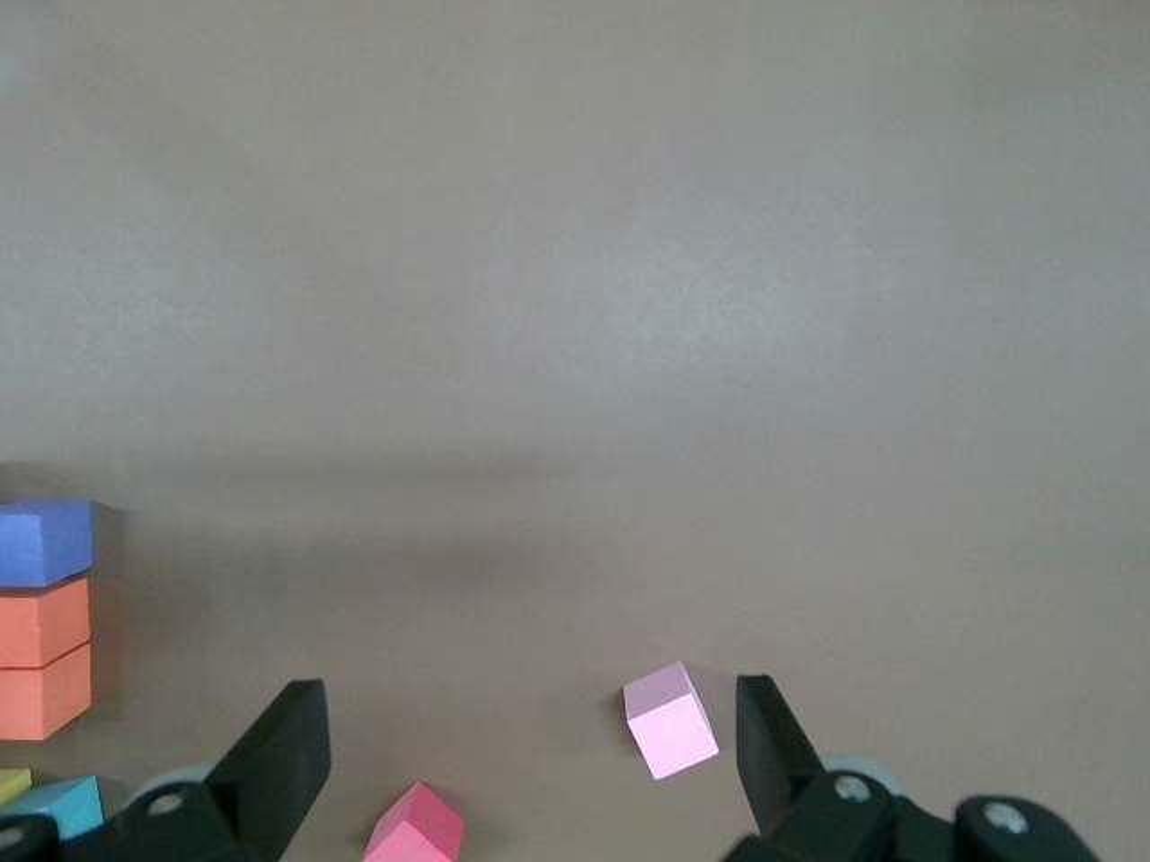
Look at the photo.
Input: Switching this landscape shot to portrait by rotating it 90 degrees to the left, is the cyan block @ (69, 803) above or below the pink cube @ (669, 722)?
A: above B: below
Output: B
Input: Were the pink cube @ (669, 722) swapped with the purple block @ (45, 534), would the pink cube @ (669, 722) move toward the left side of the frame?
A: no B: yes
Output: B
Input: Want the purple block @ (45, 534) farther from the image centre? Push it from which side, left or right?
A: left B: right
Output: B
